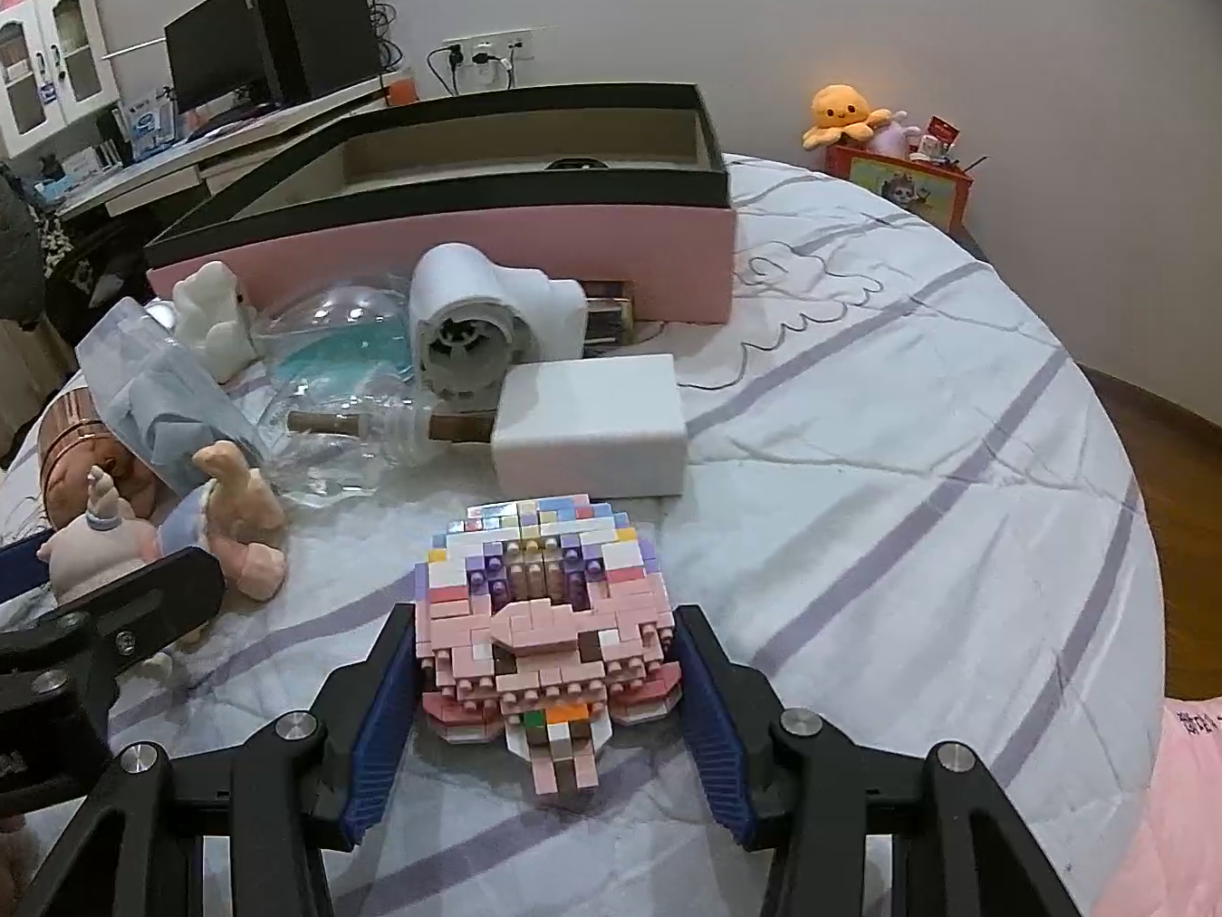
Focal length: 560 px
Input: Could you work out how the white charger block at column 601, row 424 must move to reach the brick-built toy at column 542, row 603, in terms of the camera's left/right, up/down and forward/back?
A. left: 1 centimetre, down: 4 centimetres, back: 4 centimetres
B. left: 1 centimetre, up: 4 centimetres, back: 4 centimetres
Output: A. left: 1 centimetre, down: 4 centimetres, back: 4 centimetres
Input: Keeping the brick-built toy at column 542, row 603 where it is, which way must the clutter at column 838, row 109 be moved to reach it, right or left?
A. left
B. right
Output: A. left
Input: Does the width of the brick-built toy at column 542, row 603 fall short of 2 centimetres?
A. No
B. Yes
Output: A. No
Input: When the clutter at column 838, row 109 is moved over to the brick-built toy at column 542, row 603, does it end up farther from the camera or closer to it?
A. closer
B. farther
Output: A. closer
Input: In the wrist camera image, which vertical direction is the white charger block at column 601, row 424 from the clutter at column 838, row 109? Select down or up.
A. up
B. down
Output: B. down
